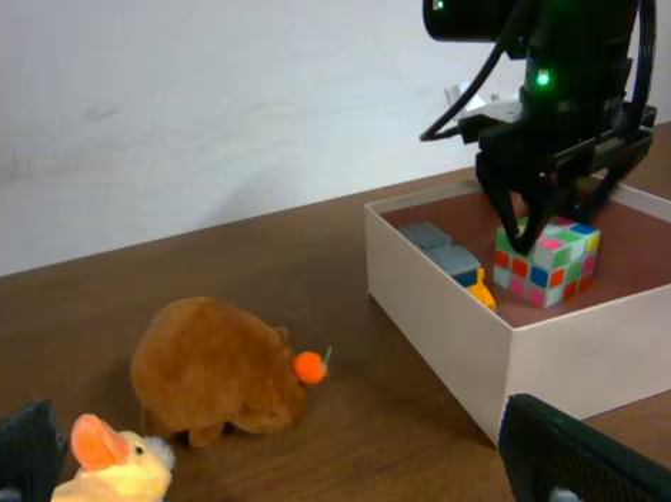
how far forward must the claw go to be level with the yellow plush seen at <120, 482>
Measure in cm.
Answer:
9.4 cm forward.
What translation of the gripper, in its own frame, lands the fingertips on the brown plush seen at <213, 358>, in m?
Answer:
Move the gripper 0.044 m to the left, 0.108 m down and 0.157 m forward.
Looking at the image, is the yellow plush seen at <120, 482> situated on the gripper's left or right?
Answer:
Left, judging by the image.
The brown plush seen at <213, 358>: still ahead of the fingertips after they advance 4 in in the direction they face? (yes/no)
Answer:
yes
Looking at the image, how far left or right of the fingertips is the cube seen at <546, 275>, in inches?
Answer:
It's 8.3 in to the right.
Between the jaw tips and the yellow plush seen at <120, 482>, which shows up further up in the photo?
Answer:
The jaw tips are further up in the photo.
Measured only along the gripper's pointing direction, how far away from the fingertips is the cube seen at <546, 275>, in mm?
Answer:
260 mm more.
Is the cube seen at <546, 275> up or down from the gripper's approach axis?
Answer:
To aim directly at the cube seen at <546, 275>, the end effector must shift, in its own frame, down.
